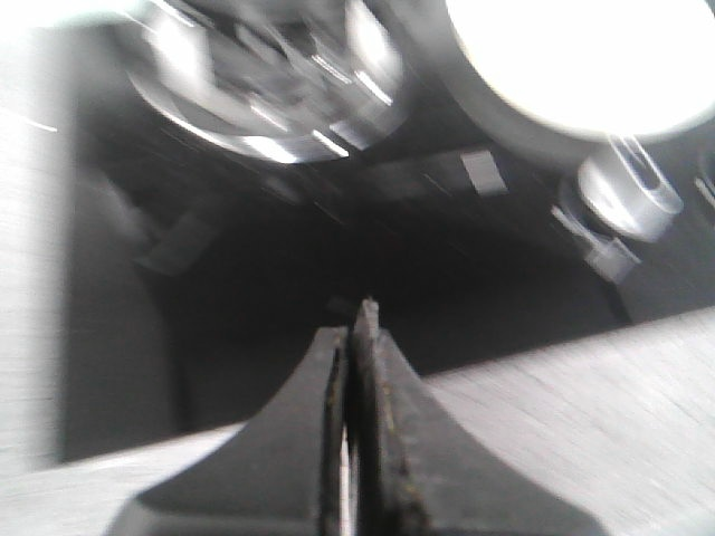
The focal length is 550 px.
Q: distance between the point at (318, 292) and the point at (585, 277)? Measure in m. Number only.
0.146
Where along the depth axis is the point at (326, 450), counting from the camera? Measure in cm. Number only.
7.1
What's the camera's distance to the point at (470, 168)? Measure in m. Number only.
0.342
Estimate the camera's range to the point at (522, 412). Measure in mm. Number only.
260
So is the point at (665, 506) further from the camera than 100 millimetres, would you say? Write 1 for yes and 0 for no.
1
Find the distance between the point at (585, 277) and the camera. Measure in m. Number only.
0.300
